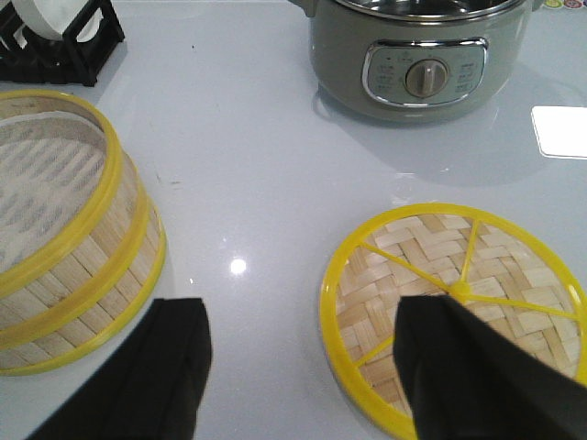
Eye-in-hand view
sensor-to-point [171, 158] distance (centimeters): 52.8
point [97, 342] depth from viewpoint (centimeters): 38.6
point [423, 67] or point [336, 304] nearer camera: point [336, 304]
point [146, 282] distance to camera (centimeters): 41.0
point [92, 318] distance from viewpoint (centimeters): 36.7
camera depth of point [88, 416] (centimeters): 7.2
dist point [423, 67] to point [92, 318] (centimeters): 37.4
